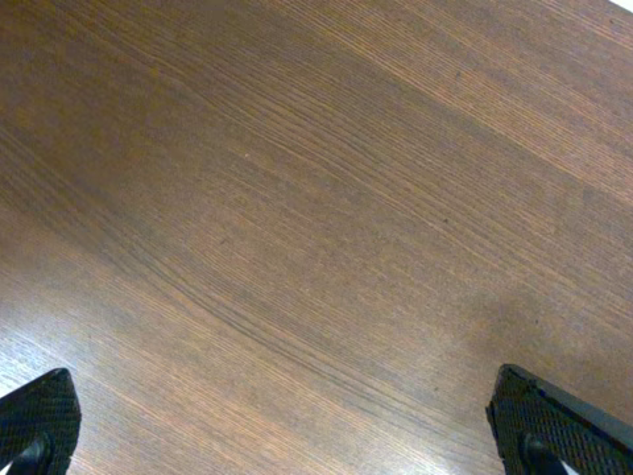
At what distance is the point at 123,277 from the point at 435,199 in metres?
0.29

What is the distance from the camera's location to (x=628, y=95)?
1.298ft

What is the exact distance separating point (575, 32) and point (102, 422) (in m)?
0.56

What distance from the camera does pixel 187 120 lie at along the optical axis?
384mm

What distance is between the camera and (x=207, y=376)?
0.38m

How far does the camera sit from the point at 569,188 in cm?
39.3

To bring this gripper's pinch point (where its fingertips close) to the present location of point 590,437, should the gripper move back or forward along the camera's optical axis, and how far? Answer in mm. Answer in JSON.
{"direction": "back", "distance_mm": 27}

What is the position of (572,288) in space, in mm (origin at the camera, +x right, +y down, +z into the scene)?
(227, 45, 392)

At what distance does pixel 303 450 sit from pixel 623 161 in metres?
0.38

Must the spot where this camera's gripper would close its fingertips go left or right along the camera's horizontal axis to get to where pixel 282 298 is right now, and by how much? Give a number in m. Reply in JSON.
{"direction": "left", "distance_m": 0.024}

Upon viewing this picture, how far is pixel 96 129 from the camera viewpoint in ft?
1.25

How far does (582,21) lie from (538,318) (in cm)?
26.8

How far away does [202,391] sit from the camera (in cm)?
38.1

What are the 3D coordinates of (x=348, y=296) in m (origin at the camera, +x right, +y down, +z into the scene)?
(0.028, 0.052, 0.386)

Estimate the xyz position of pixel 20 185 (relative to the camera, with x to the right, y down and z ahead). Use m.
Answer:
(-0.275, -0.049, 0.379)

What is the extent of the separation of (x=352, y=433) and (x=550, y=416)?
0.34m

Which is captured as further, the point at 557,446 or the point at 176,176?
the point at 176,176

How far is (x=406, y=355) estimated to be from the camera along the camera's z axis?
387 mm

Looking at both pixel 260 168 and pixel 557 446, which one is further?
pixel 260 168

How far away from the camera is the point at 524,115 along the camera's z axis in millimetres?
393

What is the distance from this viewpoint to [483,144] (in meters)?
0.39

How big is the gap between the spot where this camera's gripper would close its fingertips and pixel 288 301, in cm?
29.1

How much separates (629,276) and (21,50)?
591 millimetres

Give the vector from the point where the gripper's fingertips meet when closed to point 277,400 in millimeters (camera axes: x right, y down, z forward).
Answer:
(-28, 113, 289)

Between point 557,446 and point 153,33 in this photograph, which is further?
point 153,33
